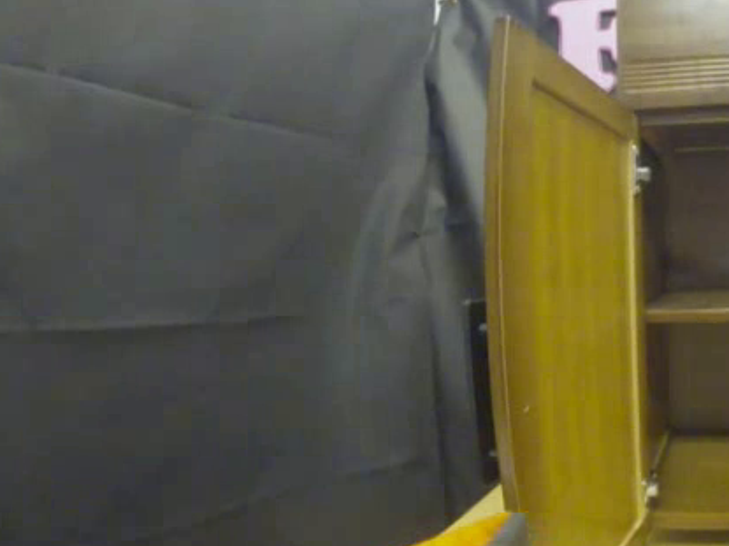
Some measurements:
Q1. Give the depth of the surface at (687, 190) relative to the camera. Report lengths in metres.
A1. 0.646 metres

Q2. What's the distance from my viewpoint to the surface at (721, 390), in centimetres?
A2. 65.0 centimetres

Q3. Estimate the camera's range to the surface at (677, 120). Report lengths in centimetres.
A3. 42.6 centimetres

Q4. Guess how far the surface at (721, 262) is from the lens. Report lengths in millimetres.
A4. 629 millimetres

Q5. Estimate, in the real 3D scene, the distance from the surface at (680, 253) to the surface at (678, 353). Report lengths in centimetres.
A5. 16.4 centimetres

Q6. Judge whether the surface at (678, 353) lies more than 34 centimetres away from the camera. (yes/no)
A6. yes

